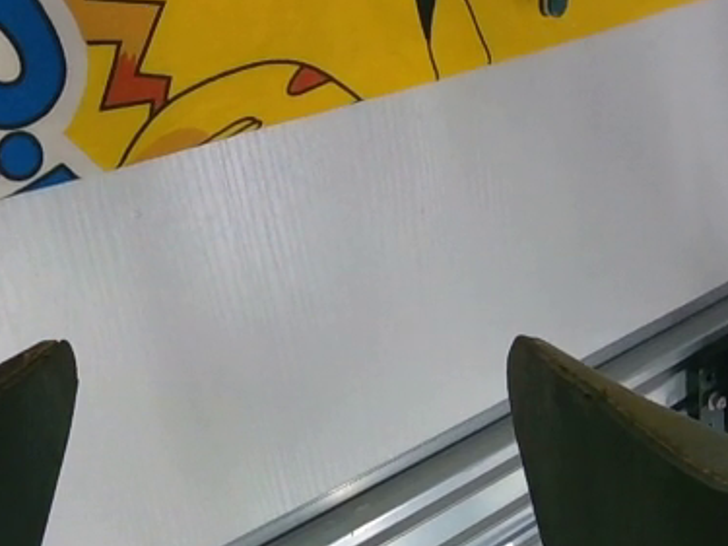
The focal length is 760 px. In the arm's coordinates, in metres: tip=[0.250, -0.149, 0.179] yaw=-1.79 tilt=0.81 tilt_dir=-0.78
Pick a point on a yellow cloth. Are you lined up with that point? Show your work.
Yellow cloth: pixel (245, 2)
Where the gripper would land, going straight down: (84, 232)
Error right in the picture ≈ 0.068 m
Error up in the picture ≈ 0.087 m
Picture right, in the arm's axes = (cos(yaw), sin(yaw)) = (cos(-1.79), sin(-1.79)) = (-0.217, -0.976)
Picture up, in the arm's axes = (-sin(yaw), cos(yaw)) = (0.976, -0.217)
Move = error right · picture right + error up · picture up = 0.068 · (-0.217, -0.976) + 0.087 · (0.976, -0.217) = (0.070, -0.085) m
Target = tip + move = (0.250, -0.149) + (0.070, -0.085) = (0.320, -0.234) m
Length of the move = √(0.070² + (-0.085)²) = 0.110 m
Lined up (within 0.02 m)? 0.110 ≥ 0.02, so no
